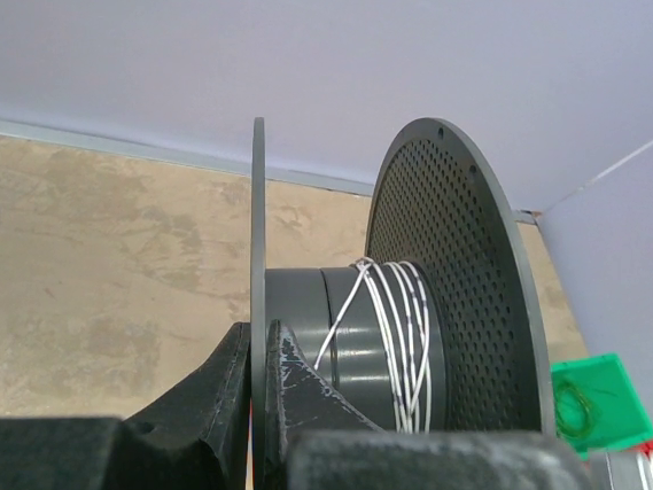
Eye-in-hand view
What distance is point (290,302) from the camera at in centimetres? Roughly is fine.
16 cm

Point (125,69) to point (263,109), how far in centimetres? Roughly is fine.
17 cm

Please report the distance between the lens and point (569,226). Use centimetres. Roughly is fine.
96 cm

